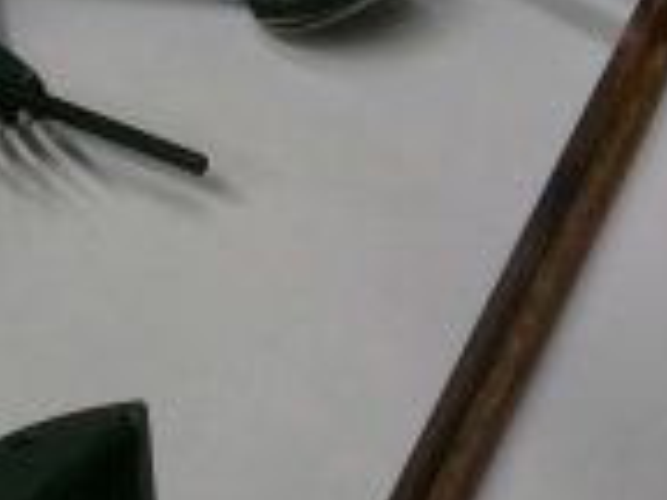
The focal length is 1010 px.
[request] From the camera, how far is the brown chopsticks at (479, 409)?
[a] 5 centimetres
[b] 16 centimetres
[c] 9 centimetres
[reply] b
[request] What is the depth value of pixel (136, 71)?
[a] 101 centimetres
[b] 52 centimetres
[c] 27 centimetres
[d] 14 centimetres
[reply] c
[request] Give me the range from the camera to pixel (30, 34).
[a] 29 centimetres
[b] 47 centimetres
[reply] a
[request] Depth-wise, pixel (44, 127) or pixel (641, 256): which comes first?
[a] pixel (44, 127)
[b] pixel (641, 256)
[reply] b
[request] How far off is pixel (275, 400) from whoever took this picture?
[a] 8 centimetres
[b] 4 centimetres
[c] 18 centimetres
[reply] c
